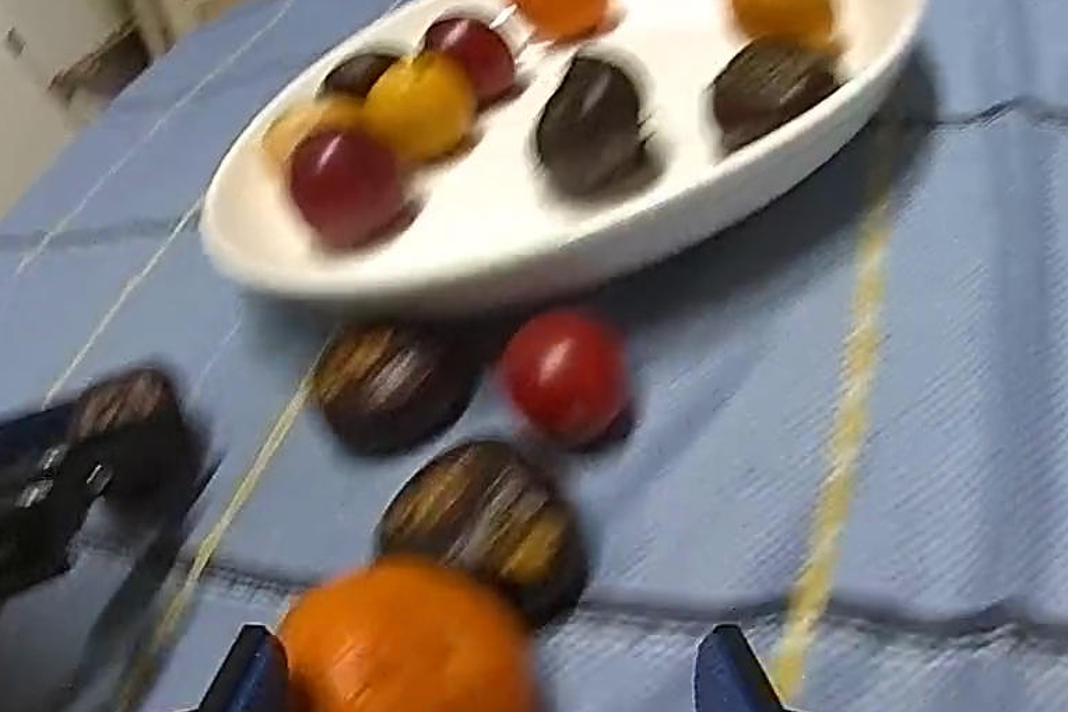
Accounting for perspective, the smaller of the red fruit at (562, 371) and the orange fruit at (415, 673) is the red fruit.
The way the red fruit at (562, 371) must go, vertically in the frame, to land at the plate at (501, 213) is up.
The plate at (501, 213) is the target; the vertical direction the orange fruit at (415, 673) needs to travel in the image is up.
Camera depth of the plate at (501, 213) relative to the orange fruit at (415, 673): farther.
